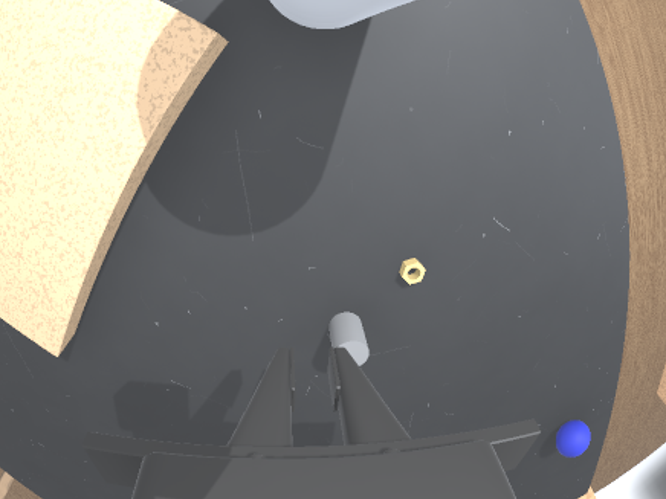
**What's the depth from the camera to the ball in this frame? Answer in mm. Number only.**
271

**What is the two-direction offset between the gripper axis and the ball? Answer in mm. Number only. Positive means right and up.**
[290, -189]

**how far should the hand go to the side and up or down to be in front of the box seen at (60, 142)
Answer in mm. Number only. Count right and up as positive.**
[-118, 81]

